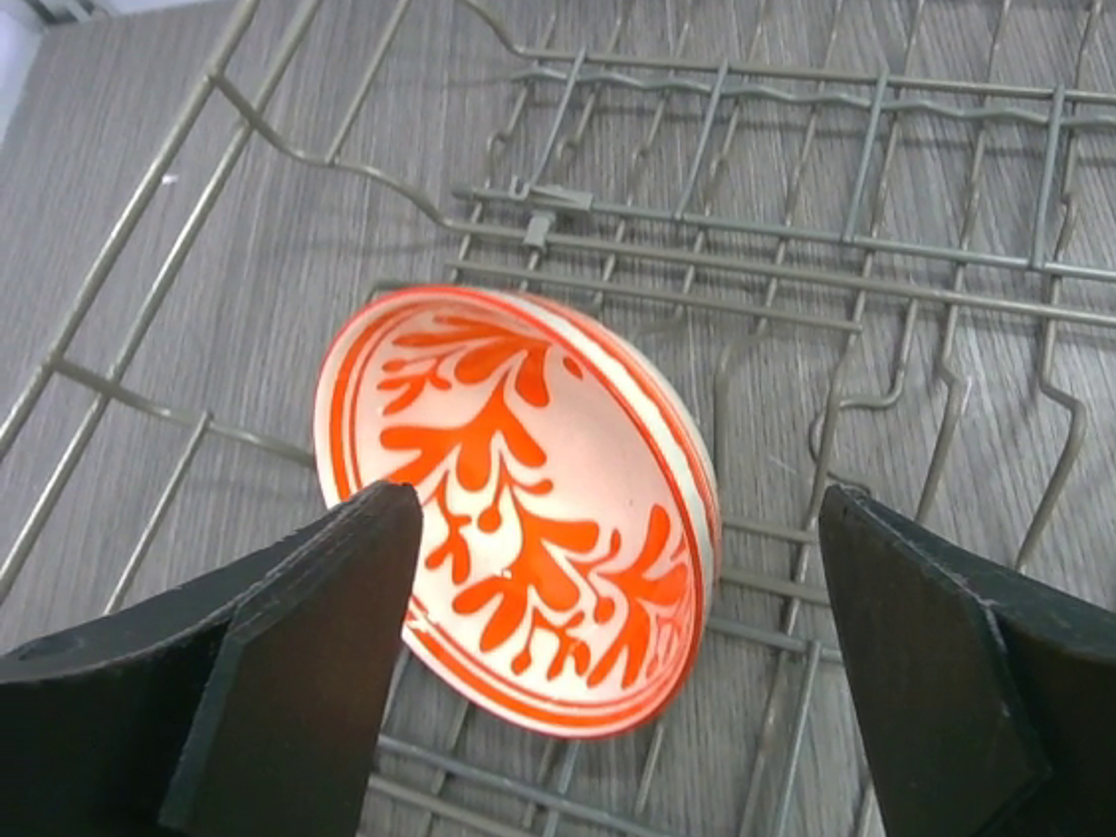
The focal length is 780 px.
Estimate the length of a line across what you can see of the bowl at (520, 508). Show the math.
Actual size ≈ 10.8 cm
Edge pixels: (413, 287), (651, 717)
Size in the image = √((651 − 413)² + (717 − 287)²) = 491 px
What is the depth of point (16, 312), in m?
0.32
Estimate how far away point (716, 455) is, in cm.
24.7
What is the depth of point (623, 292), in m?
0.27
